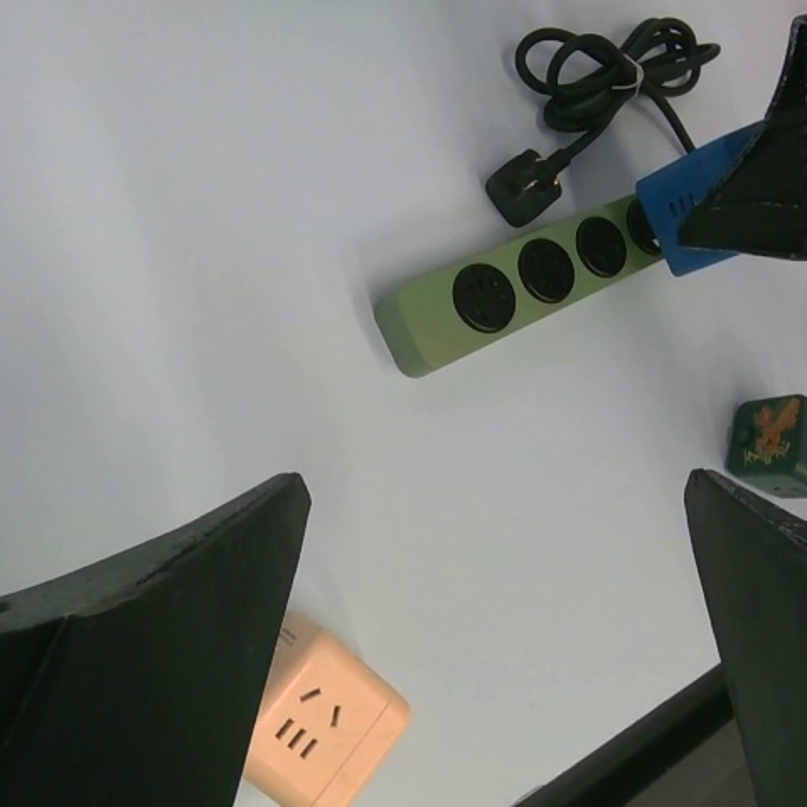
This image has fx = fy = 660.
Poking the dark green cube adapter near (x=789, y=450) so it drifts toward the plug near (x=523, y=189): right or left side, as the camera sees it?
Right

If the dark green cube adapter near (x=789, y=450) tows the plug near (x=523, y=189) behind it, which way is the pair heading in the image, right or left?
Right

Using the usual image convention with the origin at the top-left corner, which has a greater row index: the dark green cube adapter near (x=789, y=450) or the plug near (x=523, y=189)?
The dark green cube adapter

